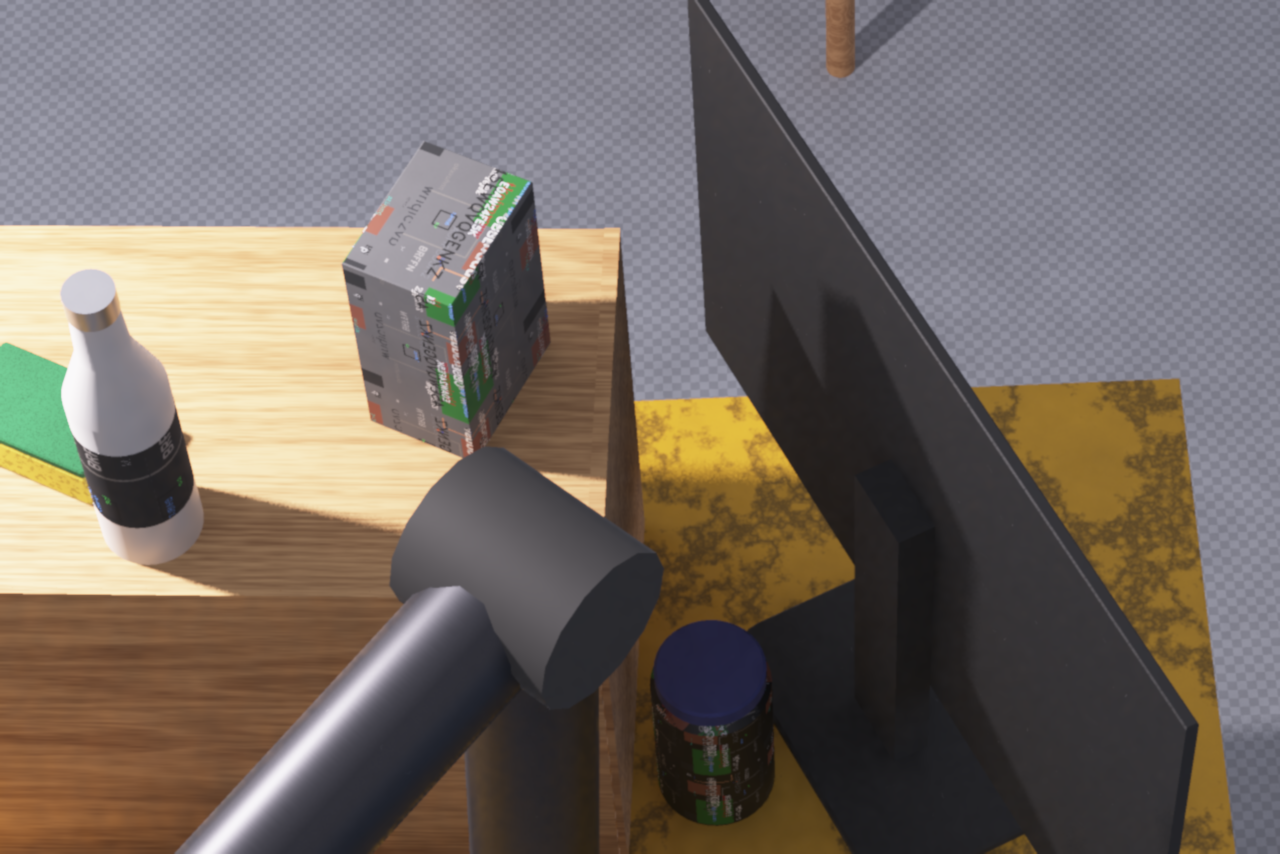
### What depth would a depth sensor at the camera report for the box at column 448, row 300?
213 cm

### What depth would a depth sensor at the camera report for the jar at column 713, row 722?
239 cm

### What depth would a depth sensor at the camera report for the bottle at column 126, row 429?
212 cm

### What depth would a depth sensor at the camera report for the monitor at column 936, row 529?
230 cm

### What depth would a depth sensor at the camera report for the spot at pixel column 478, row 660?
195 cm

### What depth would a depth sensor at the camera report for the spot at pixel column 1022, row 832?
248 cm

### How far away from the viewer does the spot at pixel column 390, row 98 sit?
374 cm

